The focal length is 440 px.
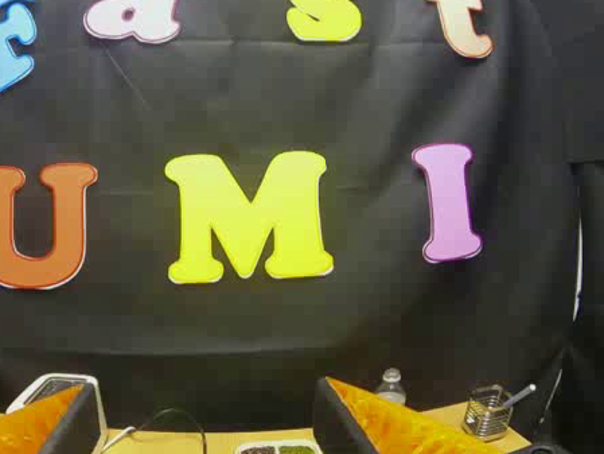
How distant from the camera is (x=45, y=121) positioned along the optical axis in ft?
2.419

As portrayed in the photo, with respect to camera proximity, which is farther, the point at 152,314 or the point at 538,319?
the point at 538,319

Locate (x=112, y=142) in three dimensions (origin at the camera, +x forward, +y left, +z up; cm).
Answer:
(77.5, 37.2, 19.1)

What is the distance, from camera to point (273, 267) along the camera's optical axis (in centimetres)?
86.0

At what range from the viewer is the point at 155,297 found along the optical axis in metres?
0.803

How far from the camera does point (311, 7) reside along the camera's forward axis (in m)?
0.874

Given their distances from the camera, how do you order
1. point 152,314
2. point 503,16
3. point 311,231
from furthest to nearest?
point 503,16 → point 311,231 → point 152,314

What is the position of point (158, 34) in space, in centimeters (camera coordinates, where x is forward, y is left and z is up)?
(78.7, 28.9, 46.4)

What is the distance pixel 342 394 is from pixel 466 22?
1148 millimetres

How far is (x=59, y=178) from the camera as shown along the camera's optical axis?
0.749m

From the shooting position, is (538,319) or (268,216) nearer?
(268,216)

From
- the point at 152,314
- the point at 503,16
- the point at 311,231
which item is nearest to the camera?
the point at 152,314

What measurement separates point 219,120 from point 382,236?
1.431 ft

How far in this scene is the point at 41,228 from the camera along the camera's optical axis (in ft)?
2.436

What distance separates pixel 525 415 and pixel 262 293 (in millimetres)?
787

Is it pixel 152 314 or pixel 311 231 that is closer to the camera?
pixel 152 314

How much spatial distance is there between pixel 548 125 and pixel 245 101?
81.5cm

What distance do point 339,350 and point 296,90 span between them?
0.631m

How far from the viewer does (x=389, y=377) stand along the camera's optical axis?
0.661 meters

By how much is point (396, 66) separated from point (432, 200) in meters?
0.352

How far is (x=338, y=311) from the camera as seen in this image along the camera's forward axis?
891 mm

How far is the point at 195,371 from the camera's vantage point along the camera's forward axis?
821 mm

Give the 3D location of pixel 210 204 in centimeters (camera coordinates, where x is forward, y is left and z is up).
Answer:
(82.7, 17.8, 5.1)
